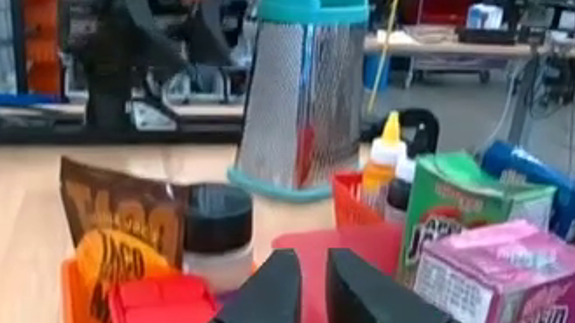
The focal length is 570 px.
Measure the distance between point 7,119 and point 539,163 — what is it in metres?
0.575

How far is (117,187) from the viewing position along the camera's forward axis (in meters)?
0.283

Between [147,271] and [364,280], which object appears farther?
[147,271]

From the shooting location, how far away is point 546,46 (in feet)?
8.666

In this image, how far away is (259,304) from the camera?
79 millimetres

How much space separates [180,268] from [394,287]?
21.0cm

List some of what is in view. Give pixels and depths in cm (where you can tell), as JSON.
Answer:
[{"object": "green box", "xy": [457, 215], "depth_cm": 34.6}, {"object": "pink box", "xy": [502, 294], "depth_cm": 21.9}, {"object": "flat red box", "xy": [151, 315], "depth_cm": 24.3}, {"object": "black-capped bottle", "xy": [399, 192]}, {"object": "dark-lidded jar", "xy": [215, 220], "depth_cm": 27.6}, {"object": "brown taco packet", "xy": [121, 245], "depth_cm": 29.1}]

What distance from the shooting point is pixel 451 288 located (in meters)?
0.234

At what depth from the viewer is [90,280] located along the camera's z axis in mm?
309

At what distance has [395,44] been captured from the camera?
2.431 m

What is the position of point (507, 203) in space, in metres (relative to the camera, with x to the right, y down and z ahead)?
(0.119, 0.023, 0.315)

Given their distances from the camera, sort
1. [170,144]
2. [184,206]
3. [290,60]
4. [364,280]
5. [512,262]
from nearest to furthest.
[364,280] → [512,262] → [184,206] → [290,60] → [170,144]

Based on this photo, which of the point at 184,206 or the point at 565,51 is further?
the point at 565,51

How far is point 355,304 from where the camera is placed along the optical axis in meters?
0.084

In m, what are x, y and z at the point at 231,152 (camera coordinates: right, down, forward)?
(-0.070, -0.011, 0.699)

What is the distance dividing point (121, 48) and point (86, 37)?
32 millimetres

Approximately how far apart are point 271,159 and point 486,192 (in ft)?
0.943

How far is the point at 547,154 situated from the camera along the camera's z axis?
3.371m
